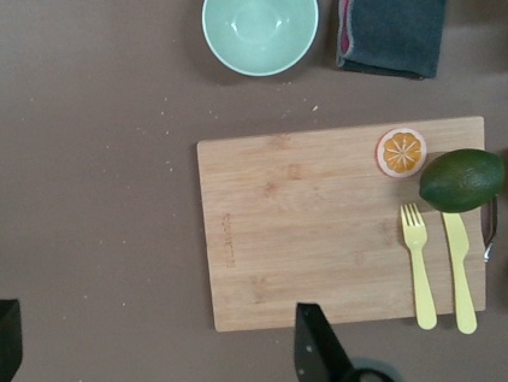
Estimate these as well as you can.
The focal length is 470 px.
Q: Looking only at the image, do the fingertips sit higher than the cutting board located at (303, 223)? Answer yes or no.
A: no
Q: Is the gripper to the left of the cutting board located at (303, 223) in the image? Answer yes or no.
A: yes
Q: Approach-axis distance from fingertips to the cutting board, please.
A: 37.9 cm
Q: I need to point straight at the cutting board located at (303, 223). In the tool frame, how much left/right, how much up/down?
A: 14.5 cm to the right and 7.8 cm down
